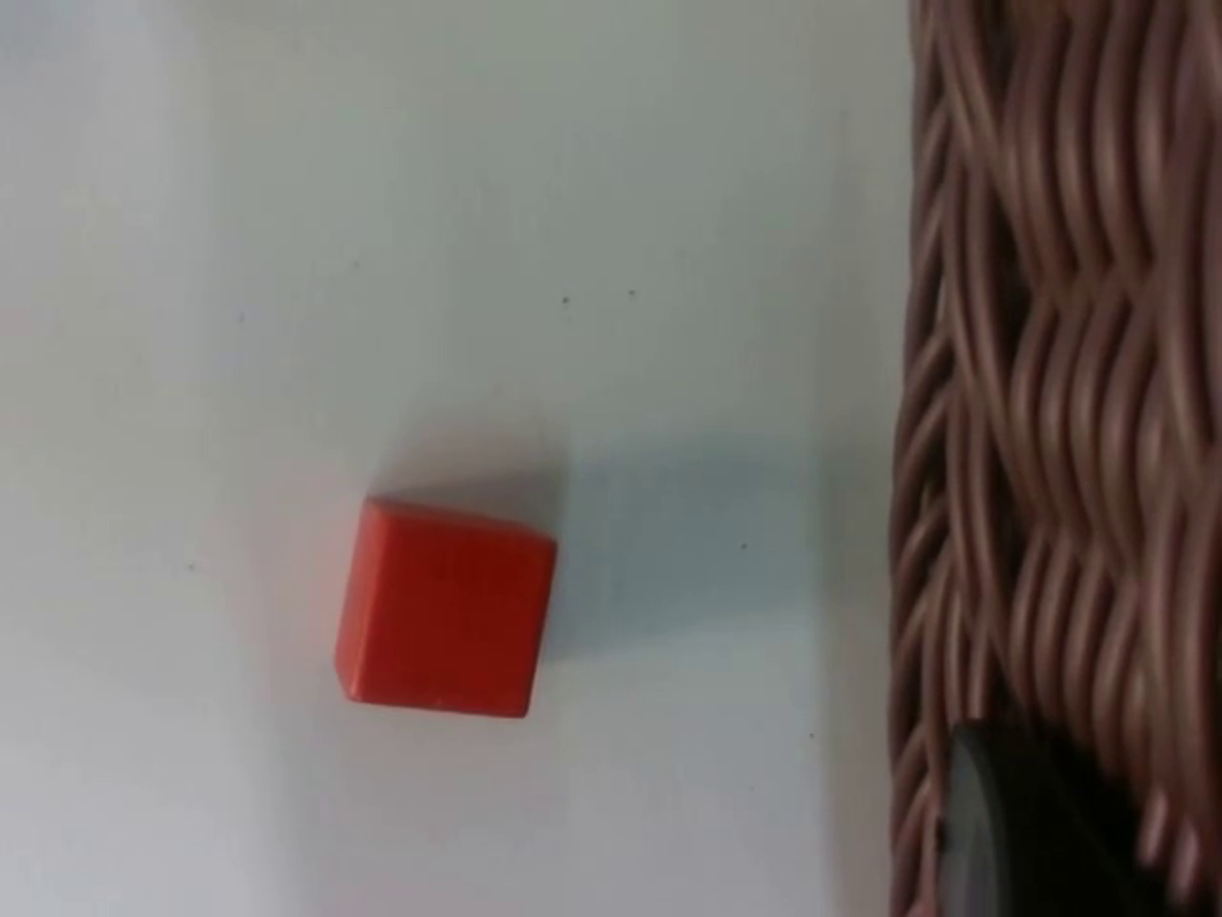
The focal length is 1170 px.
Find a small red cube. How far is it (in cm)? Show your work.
Position in the image: (447, 608)
Endpoints: (348, 596), (542, 630)
Apparent size = √((542 - 348)² + (630 - 596)²) = 197 px
True size ≈ 3.2 cm
Depth = focal length × true size / apparent size = 1170 × 3.2 / 197 = 19.0 cm
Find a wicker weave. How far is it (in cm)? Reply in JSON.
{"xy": [1070, 383], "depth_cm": 13.6}
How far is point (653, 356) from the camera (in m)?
0.220
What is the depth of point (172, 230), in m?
0.190
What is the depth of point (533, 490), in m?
0.214
